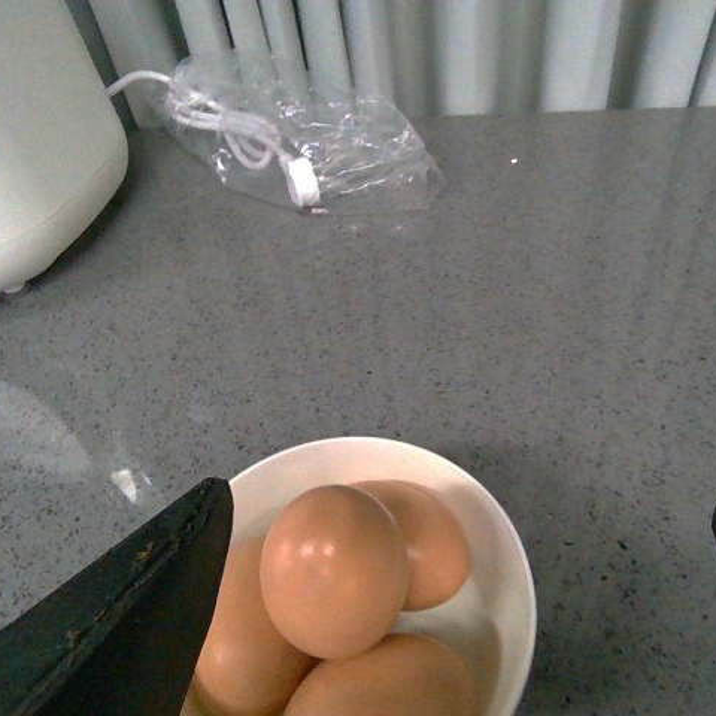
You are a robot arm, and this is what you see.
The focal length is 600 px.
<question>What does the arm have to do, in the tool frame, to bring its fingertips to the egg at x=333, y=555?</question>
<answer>2.9 cm left, 5.0 cm down and 3.3 cm forward</answer>
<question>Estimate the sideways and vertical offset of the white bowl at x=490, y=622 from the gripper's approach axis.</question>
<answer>1.7 cm right and 10.4 cm down</answer>
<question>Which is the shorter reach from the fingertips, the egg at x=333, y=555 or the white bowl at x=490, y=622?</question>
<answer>the egg</answer>
